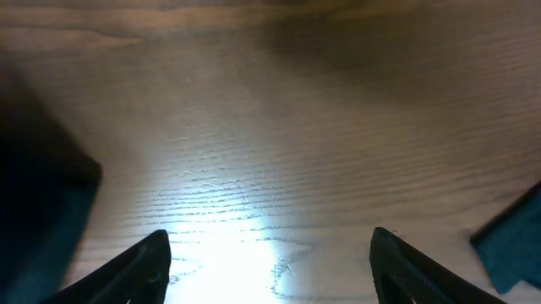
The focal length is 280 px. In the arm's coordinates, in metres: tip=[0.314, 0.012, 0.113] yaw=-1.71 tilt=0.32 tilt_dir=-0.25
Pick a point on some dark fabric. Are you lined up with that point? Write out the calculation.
Dark fabric: pixel (505, 243)
Going straight down, the gripper lands at: (263, 177)
Gap right in the image ~ 0.203 m
Gap up in the image ~ -0.056 m
Image right, in the arm's axes = (cos(yaw), sin(yaw)) = (cos(-1.71), sin(-1.71)) = (-0.139, -0.990)
Image up, in the arm's axes = (-sin(yaw), cos(yaw)) = (0.990, -0.139)
Move = gap right * image right + gap up * image up = 0.203 * (-0.139, -0.990) + (-0.056) * (0.990, -0.139) = (-0.084, -0.193) m
Goal = tip + move = (0.314, 0.012) + (-0.084, -0.193) = (0.230, -0.181) m
Length of the move = sqrt((-0.084)**2 + (-0.193)**2) = 0.210 m
Lined up (within 0.02 m)? 0.210 >= 0.02, so no
